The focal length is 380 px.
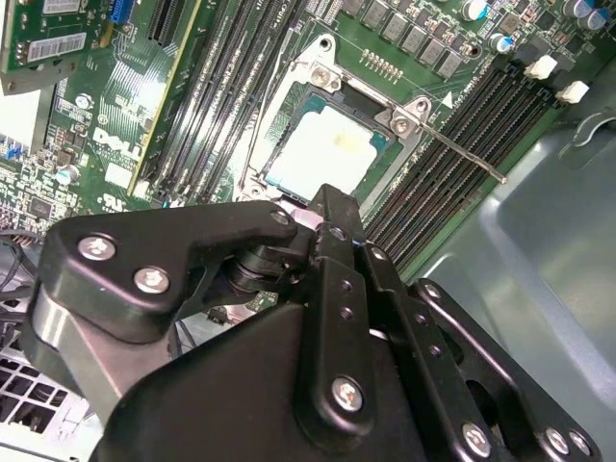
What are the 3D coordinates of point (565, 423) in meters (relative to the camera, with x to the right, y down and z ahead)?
(0.062, 0.047, 0.090)

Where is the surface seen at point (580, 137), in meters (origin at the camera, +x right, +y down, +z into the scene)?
(0.128, -0.042, 0.175)

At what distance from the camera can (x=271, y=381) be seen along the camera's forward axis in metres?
0.068

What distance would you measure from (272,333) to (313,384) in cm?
1.8

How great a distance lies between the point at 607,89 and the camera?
17.4cm

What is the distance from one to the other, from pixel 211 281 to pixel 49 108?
15.9 cm

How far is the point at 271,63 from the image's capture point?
0.180 meters

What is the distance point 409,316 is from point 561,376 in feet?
0.266

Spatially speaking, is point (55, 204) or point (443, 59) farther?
point (55, 204)

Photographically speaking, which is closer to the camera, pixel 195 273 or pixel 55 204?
pixel 195 273

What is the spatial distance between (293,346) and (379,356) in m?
0.023

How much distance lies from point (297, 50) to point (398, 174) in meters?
0.083

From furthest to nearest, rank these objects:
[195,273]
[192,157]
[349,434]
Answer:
[192,157], [195,273], [349,434]

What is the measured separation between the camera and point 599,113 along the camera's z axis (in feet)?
0.562

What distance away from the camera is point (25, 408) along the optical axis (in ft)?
0.748

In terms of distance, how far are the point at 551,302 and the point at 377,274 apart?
85 millimetres

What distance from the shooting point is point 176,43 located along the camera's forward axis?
0.178m

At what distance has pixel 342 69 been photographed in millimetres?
180

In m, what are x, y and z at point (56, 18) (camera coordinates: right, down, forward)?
(-0.086, -0.072, 0.129)

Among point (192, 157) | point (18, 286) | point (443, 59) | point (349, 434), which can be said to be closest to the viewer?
point (349, 434)

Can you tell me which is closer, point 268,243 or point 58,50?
point 268,243

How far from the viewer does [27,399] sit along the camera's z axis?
231 millimetres

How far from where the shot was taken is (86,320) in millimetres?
67
